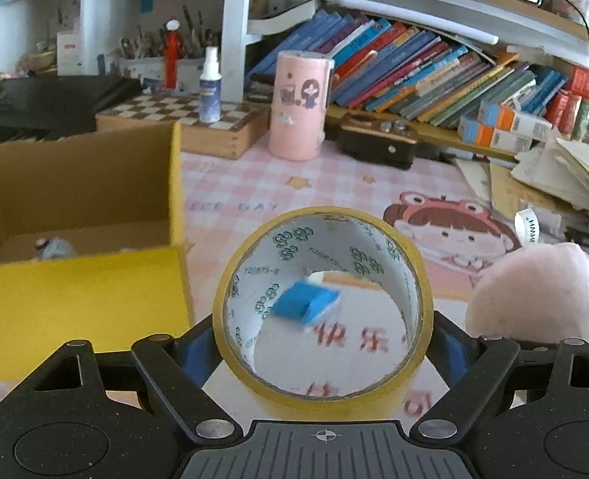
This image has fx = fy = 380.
The camera sees the surface at 227,371 at a depth of 27.5 centimeters.
The camera sees the surface at 121,32 at a depth of 81.7 centimeters.
The camera sees the surface at 97,169 at a depth of 35.7 centimeters.
The camera sees the surface at 576,220 at a depth of 50.3 centimeters.
The camera sees the surface at 174,290 at a depth of 21.9 centimeters.
The camera sees the surface at 520,308 at a depth of 16.7 centimeters.
From the lens, the surface at 252,35 is about 64.1 centimeters away.
The distance separating the surface at 252,35 and the surface at 576,220 is roughly 67.1 centimeters.
